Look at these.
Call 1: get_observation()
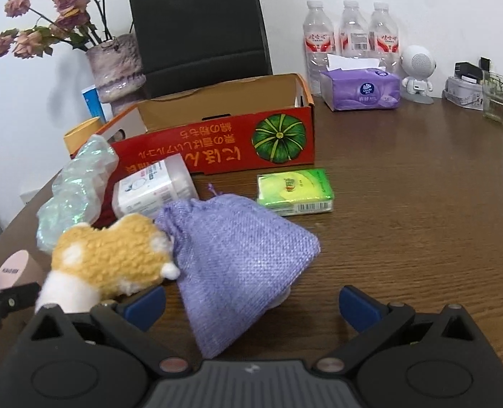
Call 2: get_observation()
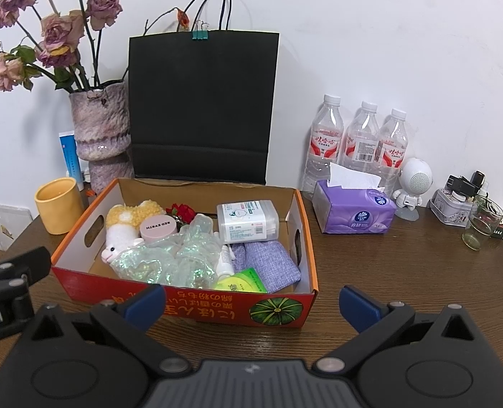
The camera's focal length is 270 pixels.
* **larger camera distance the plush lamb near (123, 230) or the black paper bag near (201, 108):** black paper bag
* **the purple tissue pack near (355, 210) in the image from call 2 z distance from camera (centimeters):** 43.6
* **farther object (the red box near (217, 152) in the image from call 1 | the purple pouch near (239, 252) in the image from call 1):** red box
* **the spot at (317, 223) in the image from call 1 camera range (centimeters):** 22.4
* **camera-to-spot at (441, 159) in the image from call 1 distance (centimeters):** 27.7
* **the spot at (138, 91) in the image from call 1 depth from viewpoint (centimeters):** 54.7
